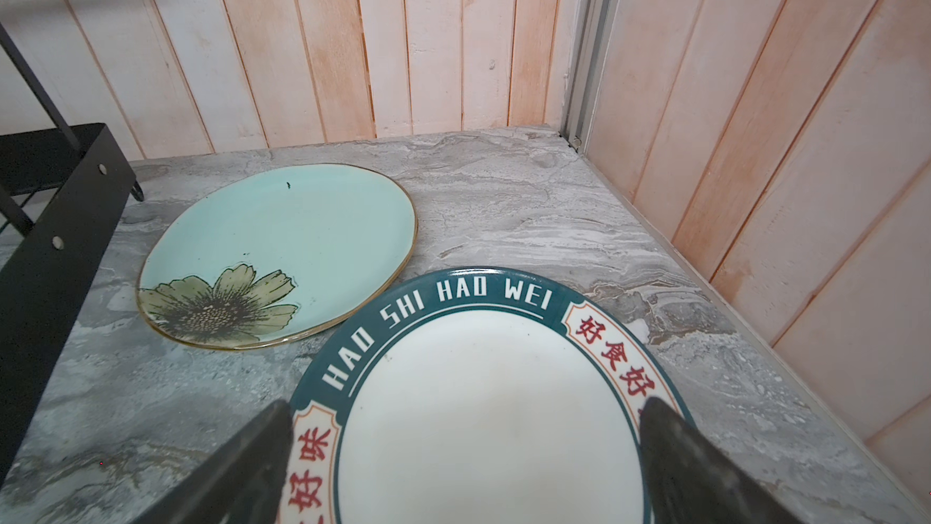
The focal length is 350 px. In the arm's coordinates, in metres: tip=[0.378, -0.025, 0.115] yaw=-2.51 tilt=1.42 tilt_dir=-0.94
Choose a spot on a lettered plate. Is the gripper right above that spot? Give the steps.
Lettered plate: at (487, 459)
Going straight down, the gripper lands: below the picture
Offset right in the picture ~ 0.012 m
Offset up in the picture ~ 0.033 m
Picture right, in the arm's axes = (cos(yaw), sin(yaw)) = (cos(-2.51), sin(-2.51)) = (-0.807, -0.590)
Picture up, in the arm's axes = (-sin(yaw), cos(yaw)) = (0.590, -0.807)
Move = offset right * picture right + offset up * picture up = 0.012 * (-0.807, -0.590) + 0.033 * (0.590, -0.807) = (0.010, -0.034) m
New position = tip + move = (0.378, -0.025) + (0.010, -0.034) = (0.388, -0.059) m
Length of the move = sqrt(0.010**2 + (-0.034)**2) = 0.035 m
Lined up (within 0.02 m)? 0.035 >= 0.02, so no
